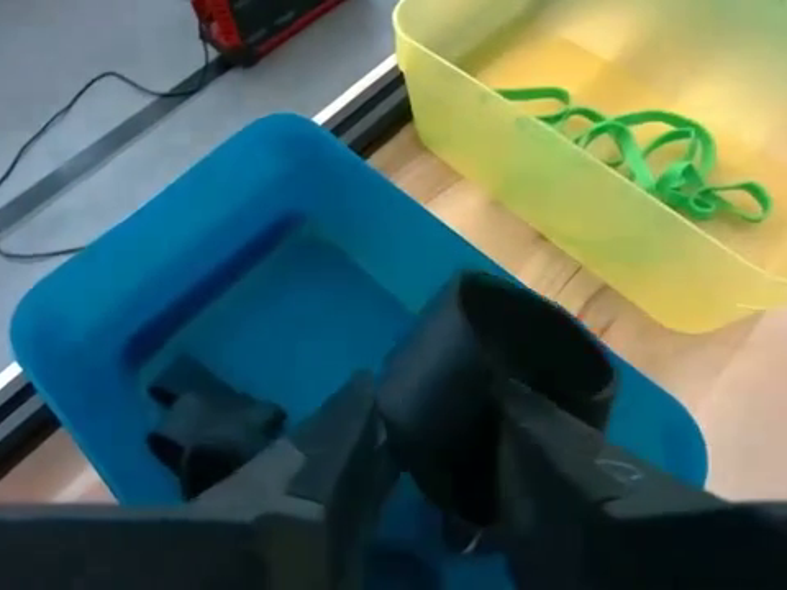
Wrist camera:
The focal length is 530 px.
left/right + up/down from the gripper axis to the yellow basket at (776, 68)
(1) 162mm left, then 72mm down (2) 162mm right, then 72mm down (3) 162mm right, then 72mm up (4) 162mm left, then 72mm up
(3)
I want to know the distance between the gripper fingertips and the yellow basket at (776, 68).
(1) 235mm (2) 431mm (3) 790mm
(1)
